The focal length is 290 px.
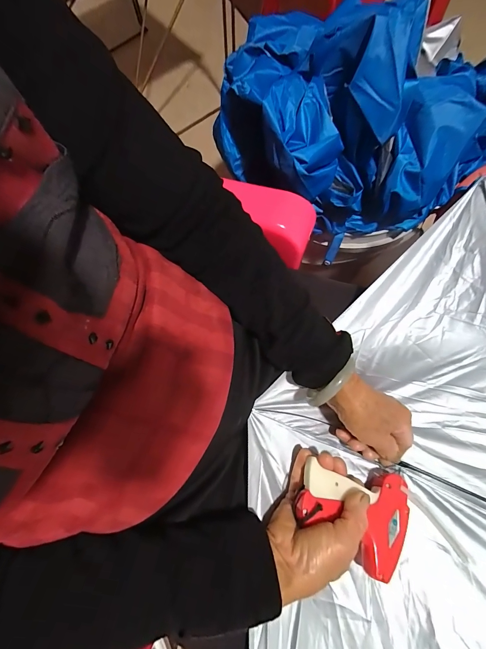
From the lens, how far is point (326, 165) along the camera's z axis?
351 mm

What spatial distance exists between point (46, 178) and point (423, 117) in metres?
0.43

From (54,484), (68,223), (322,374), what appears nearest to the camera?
(68,223)

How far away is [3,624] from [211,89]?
1.31 metres

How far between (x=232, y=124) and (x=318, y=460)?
0.41 m

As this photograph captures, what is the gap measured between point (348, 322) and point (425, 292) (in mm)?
95

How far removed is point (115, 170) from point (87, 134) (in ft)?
0.08

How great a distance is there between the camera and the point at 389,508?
31.0 cm

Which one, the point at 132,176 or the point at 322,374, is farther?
the point at 322,374

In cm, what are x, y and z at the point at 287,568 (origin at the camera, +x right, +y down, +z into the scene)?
(3.9, 21.3, 25.3)

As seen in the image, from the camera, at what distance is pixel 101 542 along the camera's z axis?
240mm

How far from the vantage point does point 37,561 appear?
0.22m

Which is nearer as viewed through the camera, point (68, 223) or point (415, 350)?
point (68, 223)

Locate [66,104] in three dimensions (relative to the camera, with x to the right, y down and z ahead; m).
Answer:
(-0.105, -0.131, 0.173)

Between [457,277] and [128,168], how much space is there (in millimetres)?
359

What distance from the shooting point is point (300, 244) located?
12.37 inches

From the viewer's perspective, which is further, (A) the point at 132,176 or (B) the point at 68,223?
(A) the point at 132,176

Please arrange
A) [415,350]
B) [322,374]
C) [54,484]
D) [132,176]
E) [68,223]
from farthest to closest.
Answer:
[415,350], [322,374], [132,176], [54,484], [68,223]

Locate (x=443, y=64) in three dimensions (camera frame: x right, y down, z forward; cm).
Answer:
(27.4, -35.4, 39.6)

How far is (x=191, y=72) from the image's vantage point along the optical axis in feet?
3.26

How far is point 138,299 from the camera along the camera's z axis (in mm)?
230

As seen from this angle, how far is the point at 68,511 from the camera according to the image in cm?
20.5

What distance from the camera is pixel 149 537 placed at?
25.2 cm
